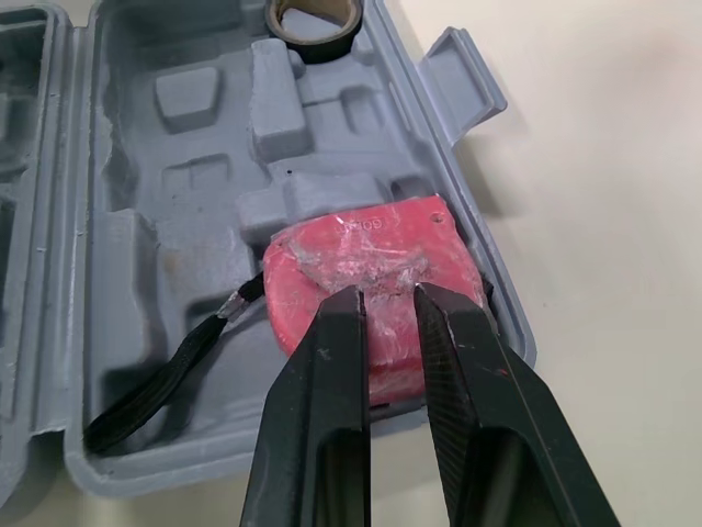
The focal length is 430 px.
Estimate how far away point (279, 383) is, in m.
0.067
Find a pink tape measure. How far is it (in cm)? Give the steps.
Pixel: (372, 258)
Opposite edges: (355, 210), (399, 400)
Size in the image = sqrt((399 - 355)^2 + (400 - 210)^2) = 195 px
True size ≈ 5.4 cm
Depth = focal length * true size / size in the image = 430 * 5.4 / 195 = 11.9 cm
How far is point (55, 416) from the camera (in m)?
0.106
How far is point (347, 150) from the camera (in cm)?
15.4
